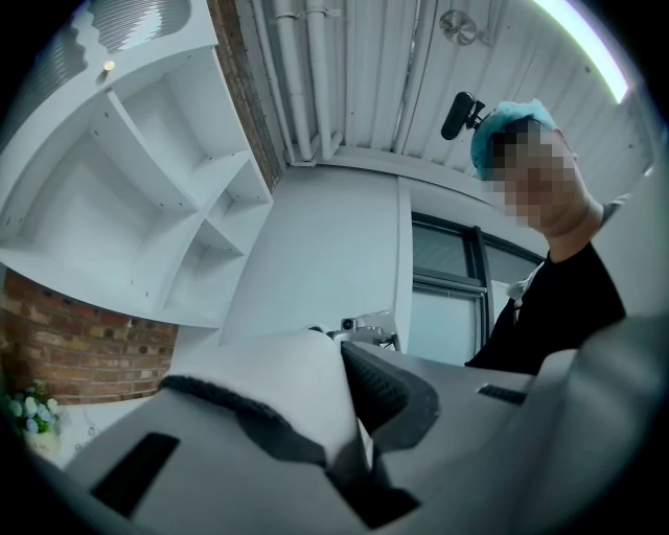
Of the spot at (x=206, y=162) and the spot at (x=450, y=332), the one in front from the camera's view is the spot at (x=206, y=162).
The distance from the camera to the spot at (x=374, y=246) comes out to 39 inches.
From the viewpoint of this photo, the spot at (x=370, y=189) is 48 inches away.
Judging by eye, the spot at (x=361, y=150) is 49 inches from the camera.
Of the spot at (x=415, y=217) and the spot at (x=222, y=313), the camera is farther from the spot at (x=415, y=217).
